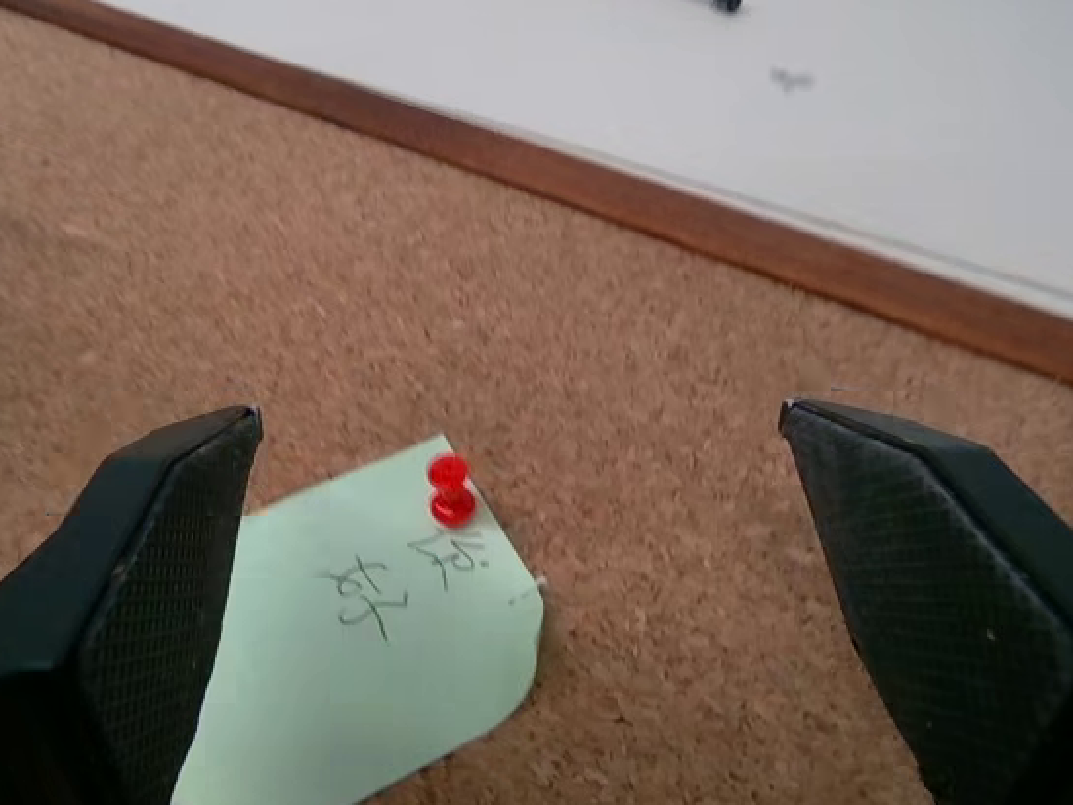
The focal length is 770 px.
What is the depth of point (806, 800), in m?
0.102
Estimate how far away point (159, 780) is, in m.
0.067
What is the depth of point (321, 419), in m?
0.148
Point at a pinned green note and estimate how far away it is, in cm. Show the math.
Location: (370, 671)
Edge pixels: (253, 516), (398, 780)
Size in pixels = √((398 − 253)² + (780 − 516)²) = 301 px
Real size ≈ 4.9 cm
Depth = focal length × real size ÷ size in pixels = 770 × 4.9 ÷ 301 = 12.5 cm
